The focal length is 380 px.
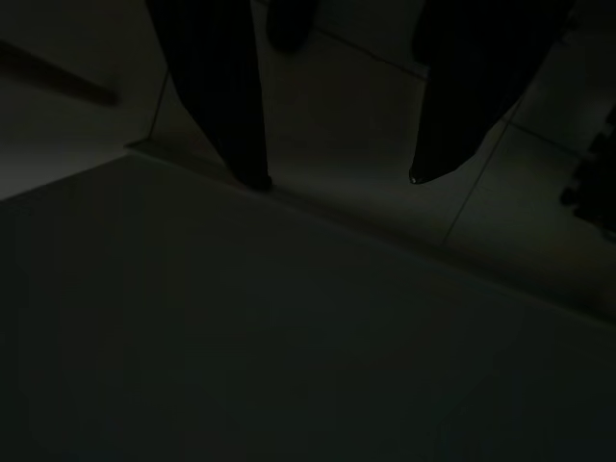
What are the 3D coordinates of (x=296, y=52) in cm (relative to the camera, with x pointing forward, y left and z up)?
(61.9, 1.9, 30.2)

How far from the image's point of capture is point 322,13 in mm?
603

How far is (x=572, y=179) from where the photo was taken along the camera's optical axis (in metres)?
0.722

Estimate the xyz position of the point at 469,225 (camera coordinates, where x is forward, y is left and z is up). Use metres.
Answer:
(0.749, -0.317, 0.023)

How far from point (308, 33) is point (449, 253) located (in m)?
0.483

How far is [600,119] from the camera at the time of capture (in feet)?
2.249

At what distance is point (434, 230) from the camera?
2.455 feet

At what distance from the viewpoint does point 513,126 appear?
683 mm

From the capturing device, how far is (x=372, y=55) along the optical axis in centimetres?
62.6

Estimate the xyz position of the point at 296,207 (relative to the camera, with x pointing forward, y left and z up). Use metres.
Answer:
(0.673, 0.020, 0.053)

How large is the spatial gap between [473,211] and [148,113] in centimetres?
62.6

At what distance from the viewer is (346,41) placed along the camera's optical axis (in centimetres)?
61.6

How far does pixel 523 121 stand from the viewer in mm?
680

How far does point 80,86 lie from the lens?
59.7cm
